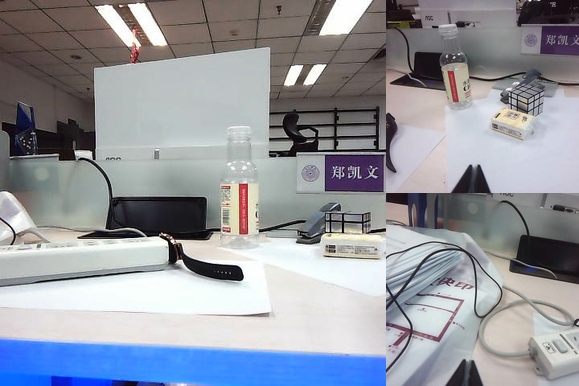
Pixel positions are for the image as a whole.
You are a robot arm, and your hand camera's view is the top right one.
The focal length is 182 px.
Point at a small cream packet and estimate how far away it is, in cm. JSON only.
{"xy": [514, 123], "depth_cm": 35.6}
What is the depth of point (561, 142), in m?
0.345
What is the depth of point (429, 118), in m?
0.444
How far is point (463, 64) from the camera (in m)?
0.430
